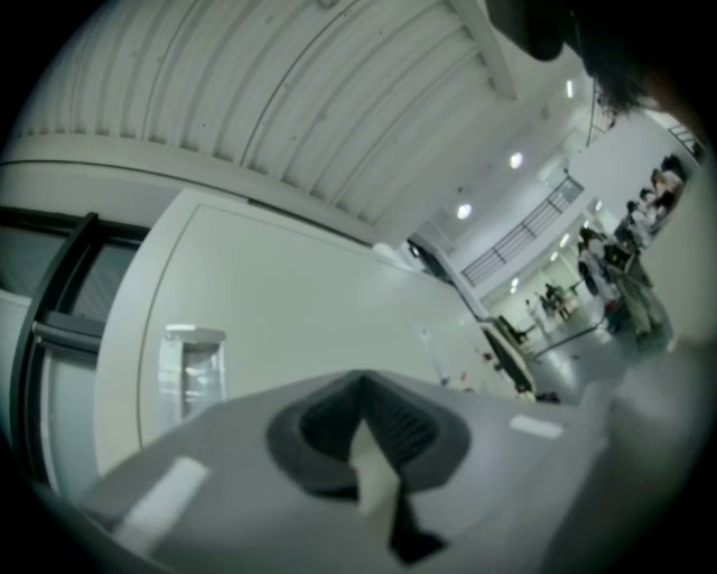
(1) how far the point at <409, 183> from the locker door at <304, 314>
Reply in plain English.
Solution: Straight line: 1598 millimetres.
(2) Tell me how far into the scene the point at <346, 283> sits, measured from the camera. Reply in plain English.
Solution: About 225 millimetres from the camera.
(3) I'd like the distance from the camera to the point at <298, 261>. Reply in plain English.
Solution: It's about 190 millimetres away.
